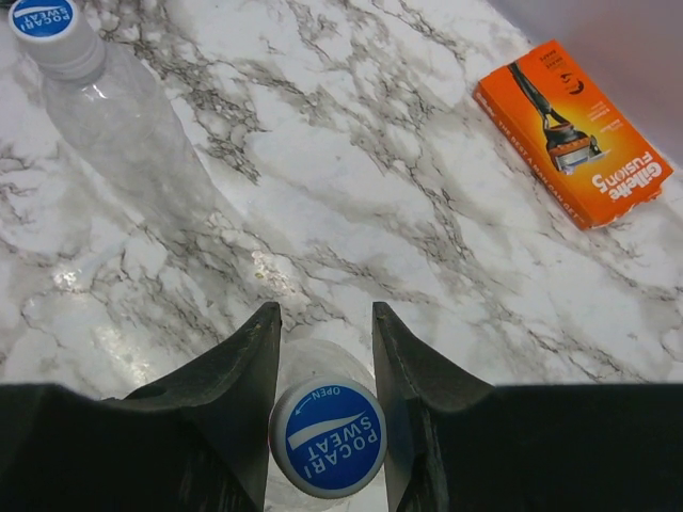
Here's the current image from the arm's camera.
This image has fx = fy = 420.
How far off is the surface at (129,361) from whoever took this picture?
A: 352 millimeters
B: 188 millimeters

A

what is distance of the surface at (64,237) to the camera
A: 377 millimeters
B: 204 millimeters

A

Which is nearer in depth, the surface at (5,184) or the surface at (355,435)?
A: the surface at (5,184)
B: the surface at (355,435)

B

What distance separates the surface at (602,144) from the camera?
A: 255 millimeters
B: 394 millimeters

B

The surface at (591,157) is how far from the camera?
A: 391 millimeters
B: 823 millimeters

A

How distant is the surface at (355,435) from the surface at (64,237)?
A: 381 millimeters
B: 705 millimeters
C: 206 millimeters
D: 1303 millimeters

A

